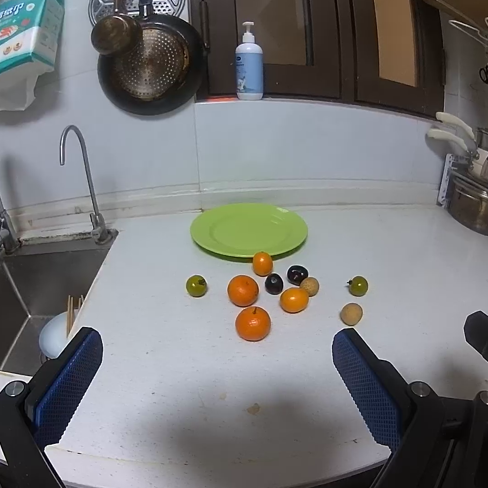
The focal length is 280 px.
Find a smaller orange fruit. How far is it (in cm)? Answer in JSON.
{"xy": [252, 322], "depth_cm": 29.2}
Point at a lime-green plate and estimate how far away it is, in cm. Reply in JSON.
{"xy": [242, 230], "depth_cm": 53.0}
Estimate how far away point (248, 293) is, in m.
0.341
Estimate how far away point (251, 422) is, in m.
0.218
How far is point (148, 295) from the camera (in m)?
0.384
